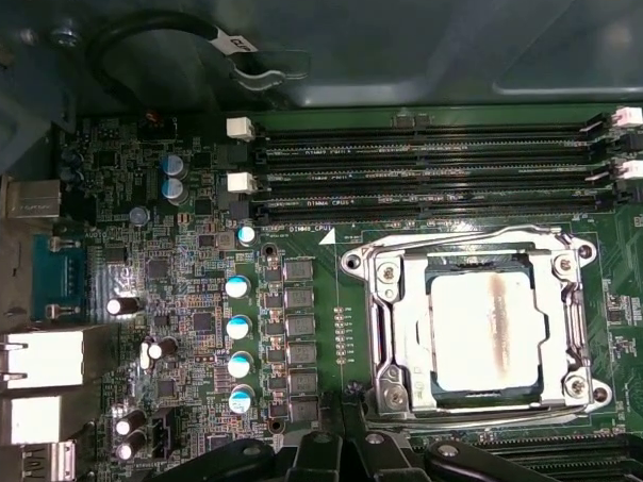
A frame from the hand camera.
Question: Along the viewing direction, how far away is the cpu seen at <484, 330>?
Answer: 0.159 m

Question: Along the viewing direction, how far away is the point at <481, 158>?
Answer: 0.173 m

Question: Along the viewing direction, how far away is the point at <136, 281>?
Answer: 0.161 m

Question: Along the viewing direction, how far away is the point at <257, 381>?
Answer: 0.159 m

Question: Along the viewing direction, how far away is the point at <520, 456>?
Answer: 0.160 m

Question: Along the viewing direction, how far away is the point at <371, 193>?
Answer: 0.169 m

